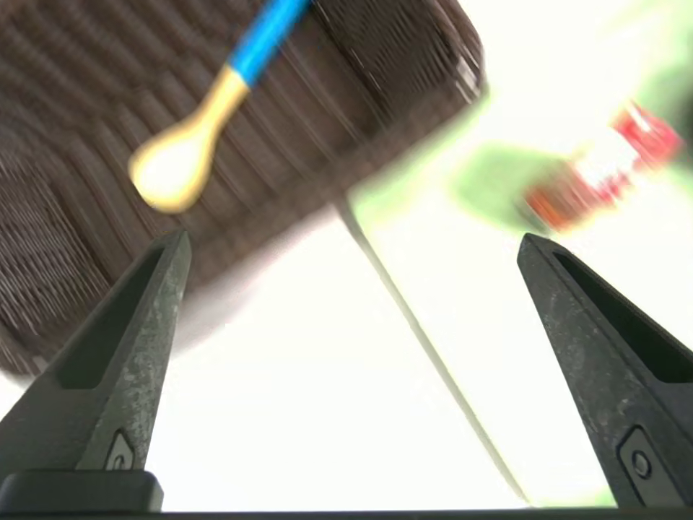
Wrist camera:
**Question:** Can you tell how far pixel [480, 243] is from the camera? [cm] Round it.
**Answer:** 32

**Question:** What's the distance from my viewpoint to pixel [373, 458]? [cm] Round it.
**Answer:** 31

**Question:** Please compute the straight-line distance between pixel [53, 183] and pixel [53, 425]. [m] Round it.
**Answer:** 0.32

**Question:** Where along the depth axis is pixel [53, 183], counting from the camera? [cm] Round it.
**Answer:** 33

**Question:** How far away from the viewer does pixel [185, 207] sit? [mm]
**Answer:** 321

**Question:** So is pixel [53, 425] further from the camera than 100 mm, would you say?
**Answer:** No

